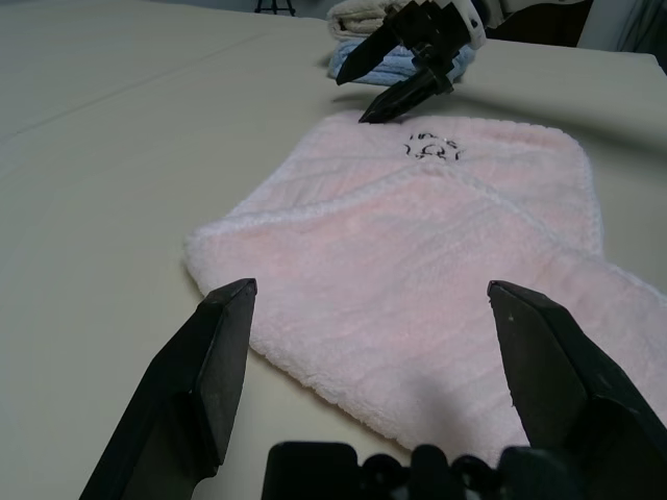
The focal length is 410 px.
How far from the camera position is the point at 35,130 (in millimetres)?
335

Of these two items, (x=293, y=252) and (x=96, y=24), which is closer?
(x=293, y=252)

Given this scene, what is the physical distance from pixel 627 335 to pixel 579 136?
0.877ft

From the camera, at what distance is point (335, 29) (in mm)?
490

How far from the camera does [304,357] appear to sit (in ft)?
0.601

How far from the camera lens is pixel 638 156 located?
1.207 ft

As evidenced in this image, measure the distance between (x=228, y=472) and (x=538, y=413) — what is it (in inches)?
4.33

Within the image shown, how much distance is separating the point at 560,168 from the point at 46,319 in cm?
36.3

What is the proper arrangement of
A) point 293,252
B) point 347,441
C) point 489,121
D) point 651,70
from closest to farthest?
point 347,441 → point 293,252 → point 489,121 → point 651,70

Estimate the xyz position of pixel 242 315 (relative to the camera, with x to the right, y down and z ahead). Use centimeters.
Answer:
(-2.4, 1.6, 10.8)

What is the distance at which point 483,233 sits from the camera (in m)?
0.246

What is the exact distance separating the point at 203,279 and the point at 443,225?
0.479 ft

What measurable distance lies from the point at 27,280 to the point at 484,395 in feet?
0.756

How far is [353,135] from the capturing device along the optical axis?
35.7cm

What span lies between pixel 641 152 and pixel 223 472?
42.9cm

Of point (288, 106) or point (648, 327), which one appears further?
point (288, 106)

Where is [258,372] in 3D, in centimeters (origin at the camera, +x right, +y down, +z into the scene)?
(-3.3, 5.1, 17.8)

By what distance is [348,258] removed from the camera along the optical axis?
0.758ft

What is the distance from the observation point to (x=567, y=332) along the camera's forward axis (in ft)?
0.283

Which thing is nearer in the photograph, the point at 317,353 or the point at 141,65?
the point at 317,353

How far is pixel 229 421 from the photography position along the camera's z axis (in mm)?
94

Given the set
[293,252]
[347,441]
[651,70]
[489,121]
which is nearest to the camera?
[347,441]

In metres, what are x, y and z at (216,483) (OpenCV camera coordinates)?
(-0.042, 0.081, 0.144)
